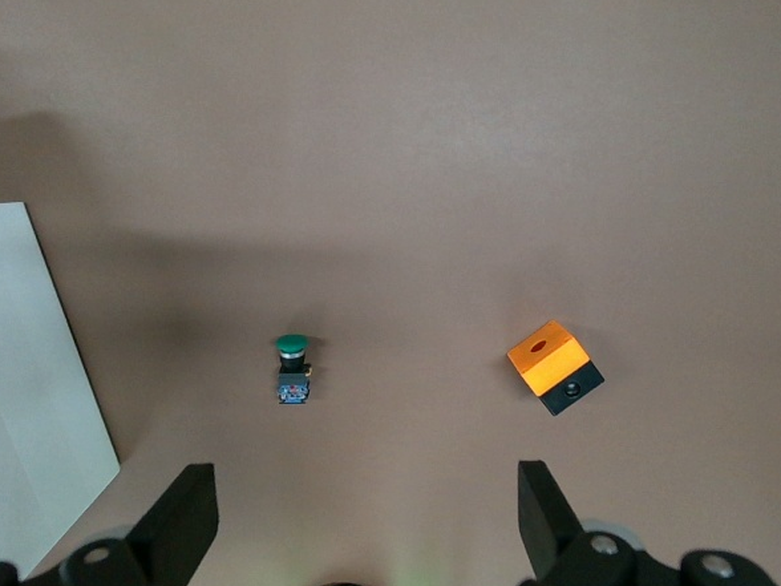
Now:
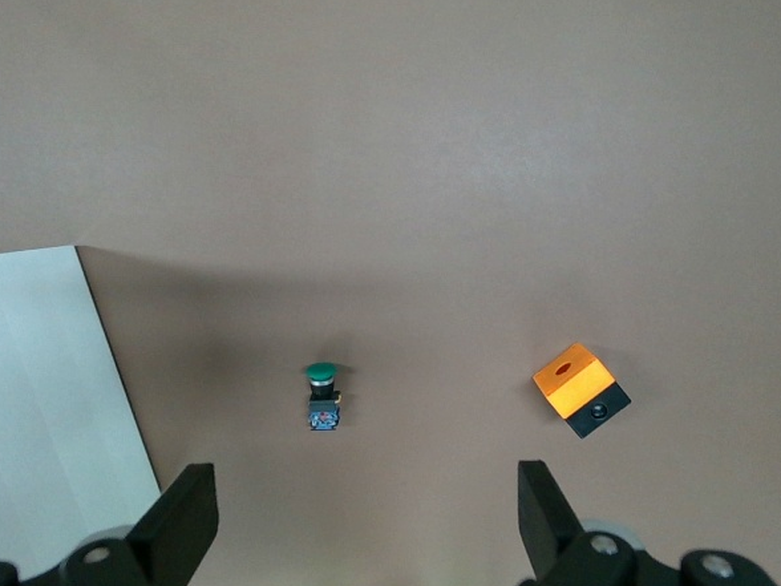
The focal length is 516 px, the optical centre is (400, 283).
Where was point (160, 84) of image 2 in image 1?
[120, 28]
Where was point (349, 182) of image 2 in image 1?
[326, 146]
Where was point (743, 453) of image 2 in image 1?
[705, 432]
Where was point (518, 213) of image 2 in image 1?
[500, 186]
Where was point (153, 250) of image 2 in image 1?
[112, 211]
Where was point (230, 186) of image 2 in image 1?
[197, 145]
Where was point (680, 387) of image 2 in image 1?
[651, 366]
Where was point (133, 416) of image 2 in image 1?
[90, 386]
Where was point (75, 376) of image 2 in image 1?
[25, 344]
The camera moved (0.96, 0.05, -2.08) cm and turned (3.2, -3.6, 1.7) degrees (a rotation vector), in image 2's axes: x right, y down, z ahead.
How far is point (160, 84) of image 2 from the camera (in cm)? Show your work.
Match in image 1: (120, 28)
Lens distortion: small
With the camera's turn undone = (120, 28) rotated by (-3.2, 3.6, -1.7) degrees = (160, 78)
Shift in y = 78 - 84 = -6 px, too small to triangulate
Depth by eye ≈ 60.1 cm
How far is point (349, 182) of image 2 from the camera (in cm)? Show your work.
Match in image 1: (326, 146)
Lens distortion: small
With the camera's turn undone = (326, 146) rotated by (-3.2, 3.6, -1.7) degrees = (356, 179)
Shift in x = 356 - 349 = 7 px, too small to triangulate
Depth by eye ≈ 61.5 cm
